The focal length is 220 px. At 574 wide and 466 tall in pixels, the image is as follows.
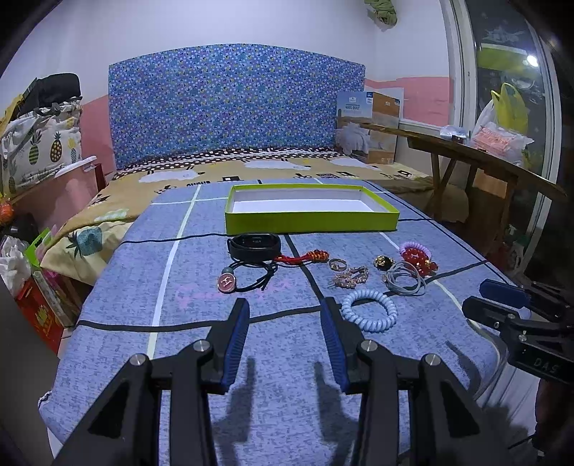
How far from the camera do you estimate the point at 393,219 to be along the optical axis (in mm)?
332

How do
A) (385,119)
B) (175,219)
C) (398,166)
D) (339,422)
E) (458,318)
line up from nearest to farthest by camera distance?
(339,422) → (458,318) → (175,219) → (385,119) → (398,166)

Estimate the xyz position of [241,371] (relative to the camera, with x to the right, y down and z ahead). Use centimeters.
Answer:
(-3.0, 8.9, 13.7)

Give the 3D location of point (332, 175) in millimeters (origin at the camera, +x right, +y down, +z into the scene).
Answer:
(225, -329, 966)

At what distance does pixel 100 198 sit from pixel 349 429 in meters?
1.06

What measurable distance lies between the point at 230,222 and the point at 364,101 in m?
1.40

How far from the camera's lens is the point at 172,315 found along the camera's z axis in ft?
0.58

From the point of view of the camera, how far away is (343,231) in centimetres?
33.2

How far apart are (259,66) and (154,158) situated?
97.0 cm

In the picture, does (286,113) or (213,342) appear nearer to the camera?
(213,342)

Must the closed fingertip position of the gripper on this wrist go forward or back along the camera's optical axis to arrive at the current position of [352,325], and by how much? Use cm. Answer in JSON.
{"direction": "back", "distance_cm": 3.9}

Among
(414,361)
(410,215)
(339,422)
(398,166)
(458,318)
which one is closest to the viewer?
(414,361)

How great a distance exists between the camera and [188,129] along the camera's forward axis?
4.048ft

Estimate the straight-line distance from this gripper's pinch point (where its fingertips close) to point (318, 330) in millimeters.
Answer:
62

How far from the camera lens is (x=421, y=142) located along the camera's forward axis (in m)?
0.57

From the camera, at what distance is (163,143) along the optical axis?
1.22 metres

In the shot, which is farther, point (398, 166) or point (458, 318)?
point (398, 166)

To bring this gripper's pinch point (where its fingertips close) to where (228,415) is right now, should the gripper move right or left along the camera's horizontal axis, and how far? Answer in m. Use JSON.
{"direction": "left", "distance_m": 0.036}

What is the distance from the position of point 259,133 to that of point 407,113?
1128 mm

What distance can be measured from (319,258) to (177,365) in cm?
21.3

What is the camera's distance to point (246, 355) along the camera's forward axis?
5.87 inches

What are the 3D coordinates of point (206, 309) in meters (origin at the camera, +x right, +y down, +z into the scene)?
(-0.071, 0.058, 0.187)

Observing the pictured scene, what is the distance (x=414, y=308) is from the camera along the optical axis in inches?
7.51

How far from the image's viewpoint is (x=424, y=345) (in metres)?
0.15

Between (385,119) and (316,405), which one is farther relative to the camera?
(385,119)

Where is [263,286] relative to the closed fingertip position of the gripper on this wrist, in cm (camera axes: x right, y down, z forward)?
(-2.1, 0.6, 9.0)

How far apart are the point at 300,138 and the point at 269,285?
1.57 meters
